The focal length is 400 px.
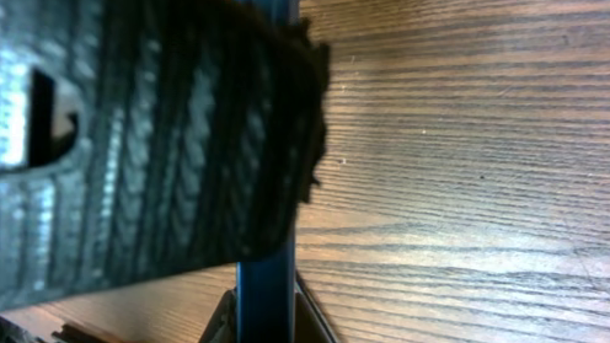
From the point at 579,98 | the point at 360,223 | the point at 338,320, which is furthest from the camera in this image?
the point at 338,320

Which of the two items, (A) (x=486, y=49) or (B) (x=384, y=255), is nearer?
(A) (x=486, y=49)

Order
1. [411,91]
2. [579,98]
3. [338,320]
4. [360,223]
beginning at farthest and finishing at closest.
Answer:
[338,320], [360,223], [411,91], [579,98]

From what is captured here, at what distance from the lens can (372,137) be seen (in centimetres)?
19.4

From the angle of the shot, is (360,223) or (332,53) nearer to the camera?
(332,53)

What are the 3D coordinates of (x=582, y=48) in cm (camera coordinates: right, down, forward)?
(9.7, -4.3, 14.5)

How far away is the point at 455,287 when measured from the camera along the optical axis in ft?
0.664

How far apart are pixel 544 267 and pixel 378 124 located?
94 mm

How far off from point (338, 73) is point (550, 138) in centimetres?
9.1

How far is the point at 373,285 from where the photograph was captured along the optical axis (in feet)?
0.741

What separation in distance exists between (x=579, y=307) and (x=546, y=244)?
32 millimetres

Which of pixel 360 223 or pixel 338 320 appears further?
pixel 338 320

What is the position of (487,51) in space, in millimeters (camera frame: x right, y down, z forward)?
(70, -47, 158)

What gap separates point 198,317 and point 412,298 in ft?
0.611

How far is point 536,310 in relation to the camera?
0.188 metres

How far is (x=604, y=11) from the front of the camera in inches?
5.44

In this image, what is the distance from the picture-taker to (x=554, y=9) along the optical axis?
144 mm

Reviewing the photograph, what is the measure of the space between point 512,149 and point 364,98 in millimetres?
65

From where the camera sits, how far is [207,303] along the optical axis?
12.13 inches

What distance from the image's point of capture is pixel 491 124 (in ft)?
0.549

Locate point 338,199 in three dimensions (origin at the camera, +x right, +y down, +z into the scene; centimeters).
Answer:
(1.8, 1.5, 21.6)

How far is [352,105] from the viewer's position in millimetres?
192
